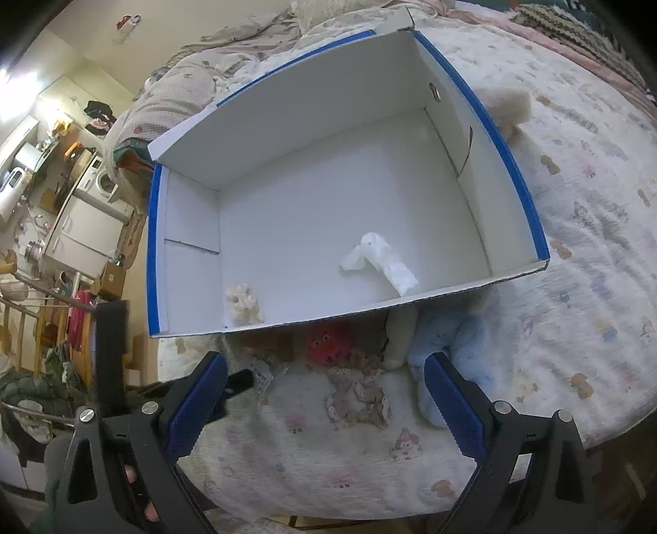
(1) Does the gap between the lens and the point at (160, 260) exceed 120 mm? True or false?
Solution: True
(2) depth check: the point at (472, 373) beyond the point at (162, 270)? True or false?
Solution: False
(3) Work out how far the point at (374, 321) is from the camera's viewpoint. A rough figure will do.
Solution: The point at (374, 321) sits about 237 mm away.
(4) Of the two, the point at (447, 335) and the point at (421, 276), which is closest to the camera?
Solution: It's the point at (447, 335).
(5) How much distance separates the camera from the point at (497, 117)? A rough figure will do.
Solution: The depth is 184 mm.
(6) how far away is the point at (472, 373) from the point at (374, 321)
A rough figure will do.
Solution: That's roughly 106 mm.
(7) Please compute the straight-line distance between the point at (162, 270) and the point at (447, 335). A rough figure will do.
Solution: I get 291 mm.
